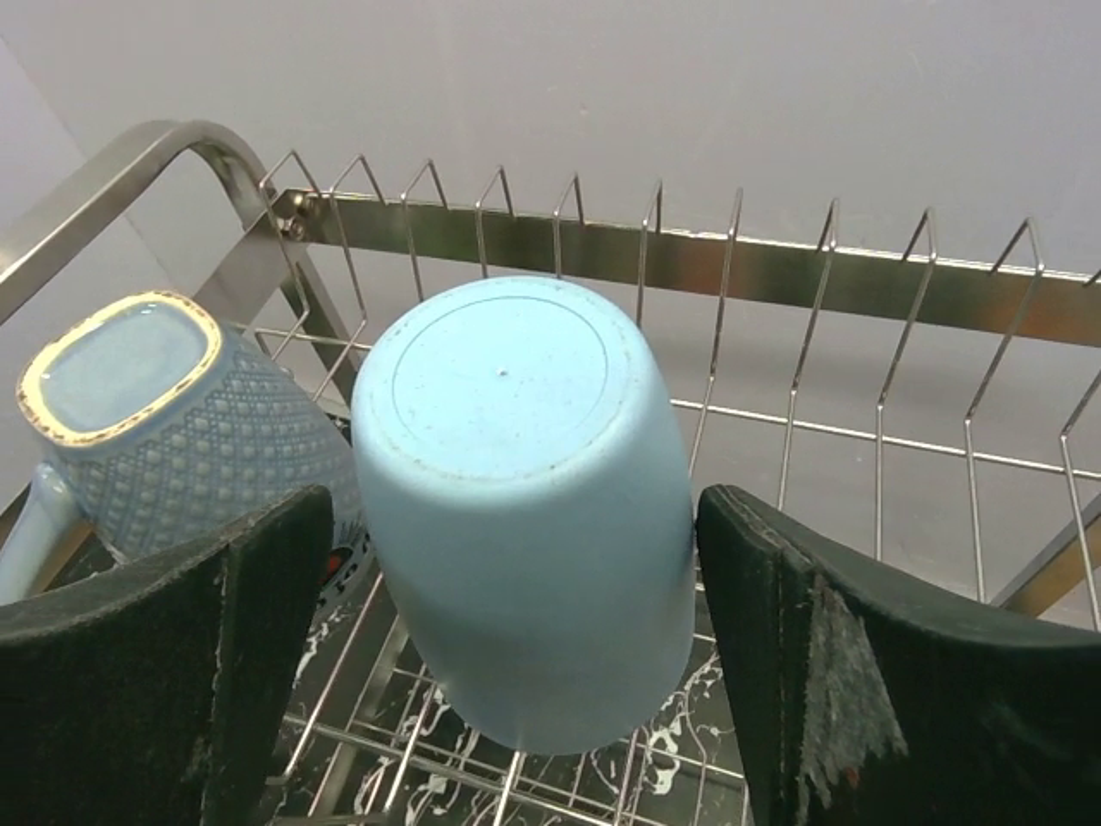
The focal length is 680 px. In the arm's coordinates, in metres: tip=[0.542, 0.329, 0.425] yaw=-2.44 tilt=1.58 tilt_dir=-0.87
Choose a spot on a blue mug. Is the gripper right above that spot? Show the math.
Blue mug: pixel (522, 463)
Where the gripper would land: (514, 495)
Gap right in the picture ≈ 0.007 m
Gap up in the picture ≈ -0.020 m (as if seen from straight overhead; perspective puts the point's pixel above the landing spot)
Picture right, in the arm's axes = (cos(yaw), sin(yaw)) = (cos(-2.44), sin(-2.44)) = (-0.764, -0.645)
Picture up, in the arm's axes = (-sin(yaw), cos(yaw)) = (0.645, -0.764)
Move = gap right × picture right + gap up × picture up = 0.007 × (-0.764, -0.645) + (-0.020) × (0.645, -0.764) = (-0.018, 0.011) m
Goal = tip + move = (0.542, 0.329) + (-0.018, 0.011) = (0.524, 0.340) m
Length of the move = √((-0.018)² + 0.011²) = 0.021 m
Lined up (within 0.02 m)? 0.021 ≥ 0.02, so no
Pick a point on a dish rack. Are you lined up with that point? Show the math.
Dish rack: pixel (362, 713)
Where the gripper would land: (514, 495)
Gap right in the picture ≈ -0.175 m
Gap up in the picture ≈ 0.078 m (as if seen from straight overhead; perspective puts the point's pixel below the landing spot)
Picture right, in the arm's axes = (cos(yaw), sin(yaw)) = (cos(-2.44), sin(-2.44)) = (-0.764, -0.645)
Picture up, in the arm's axes = (-sin(yaw), cos(yaw)) = (0.645, -0.764)
Move = gap right × picture right + gap up × picture up = -0.175 × (-0.764, -0.645) + 0.078 × (0.645, -0.764) = (0.184, 0.053) m
Goal = tip + move = (0.542, 0.329) + (0.184, 0.053) = (0.726, 0.382) m
Length of the move = √(0.184² + 0.053²) = 0.191 m
Lined up (within 0.02 m)? 0.191 ≥ 0.02, so no
